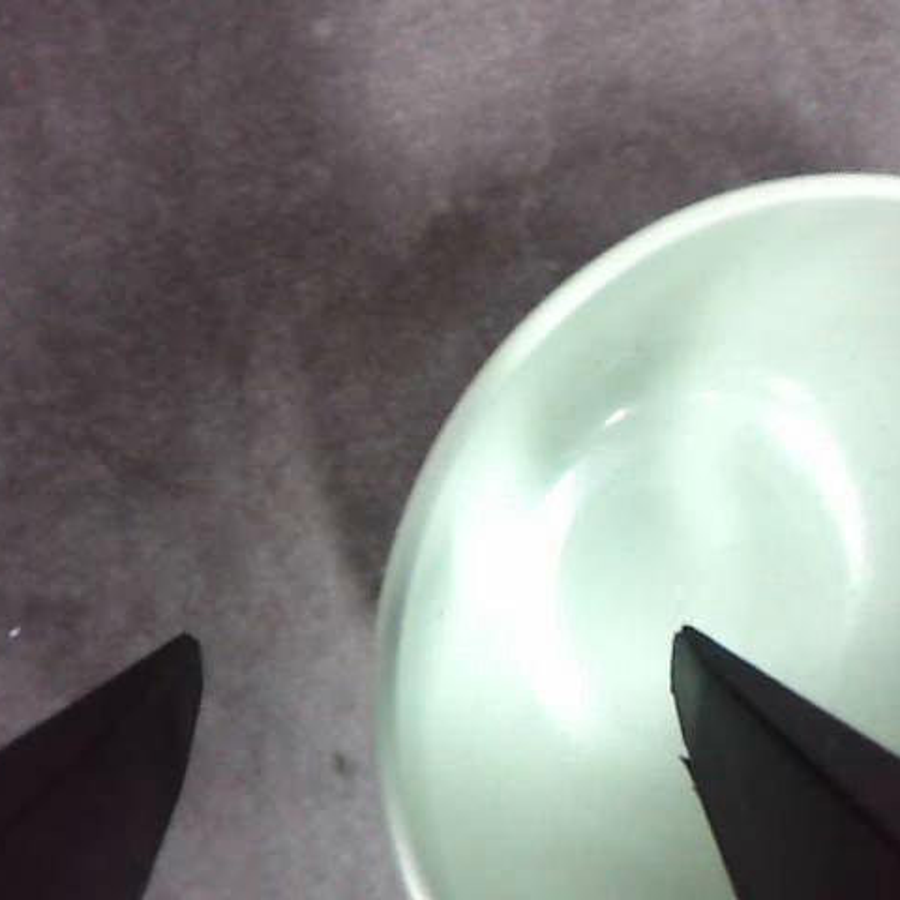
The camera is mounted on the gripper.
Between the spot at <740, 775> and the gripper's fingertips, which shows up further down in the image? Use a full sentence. In the image, the spot at <740, 775> appears further down.
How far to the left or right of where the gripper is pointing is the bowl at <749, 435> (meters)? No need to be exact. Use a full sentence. The left/right displacement of the bowl at <749, 435> relative to the tool tip is 0.06 m right.
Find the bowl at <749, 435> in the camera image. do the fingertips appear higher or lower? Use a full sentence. In the camera image, the fingertips appear lower than the bowl at <749, 435>.
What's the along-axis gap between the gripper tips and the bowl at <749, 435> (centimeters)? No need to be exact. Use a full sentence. Counting only the direction the gripper points, the bowl at <749, 435> is ahead of the jaw tips by 5 cm.
